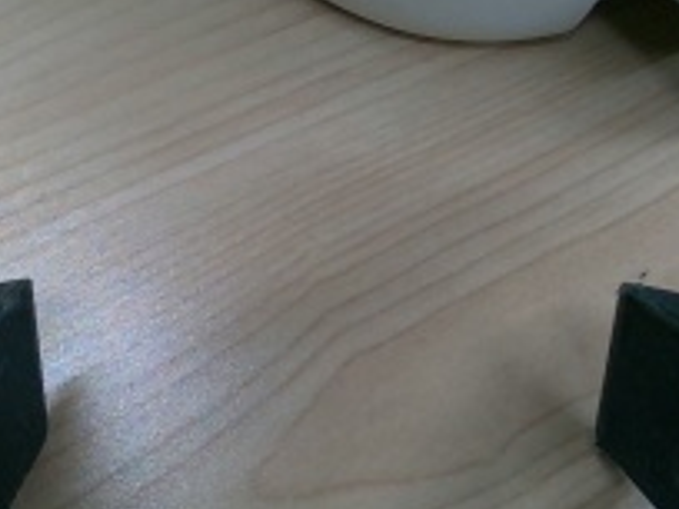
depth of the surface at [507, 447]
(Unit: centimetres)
approximately 10.5 cm
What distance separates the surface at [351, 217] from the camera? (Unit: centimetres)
approximately 12.2 cm
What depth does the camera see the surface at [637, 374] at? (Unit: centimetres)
approximately 8.7 cm
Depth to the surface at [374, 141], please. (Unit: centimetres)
approximately 13.1 cm
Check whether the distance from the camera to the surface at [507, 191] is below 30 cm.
yes
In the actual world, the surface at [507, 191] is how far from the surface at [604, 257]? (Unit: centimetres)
approximately 1.9 cm
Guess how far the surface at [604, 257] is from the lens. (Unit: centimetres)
approximately 12.4 cm
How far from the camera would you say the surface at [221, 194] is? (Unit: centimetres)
approximately 12.1 cm
